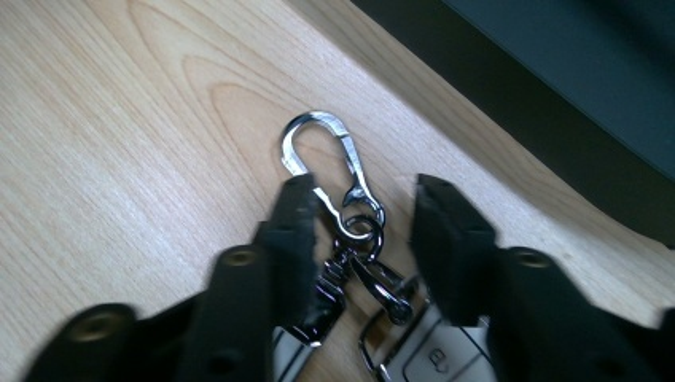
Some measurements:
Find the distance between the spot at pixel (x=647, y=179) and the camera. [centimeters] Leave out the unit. 8.7
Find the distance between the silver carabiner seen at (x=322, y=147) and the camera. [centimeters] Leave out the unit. 11.6
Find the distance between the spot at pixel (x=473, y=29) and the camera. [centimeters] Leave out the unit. 9.2
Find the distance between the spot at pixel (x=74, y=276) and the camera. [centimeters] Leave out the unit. 10.9
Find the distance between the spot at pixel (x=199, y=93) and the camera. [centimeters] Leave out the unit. 11.8
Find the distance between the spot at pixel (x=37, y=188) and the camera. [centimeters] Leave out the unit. 11.3
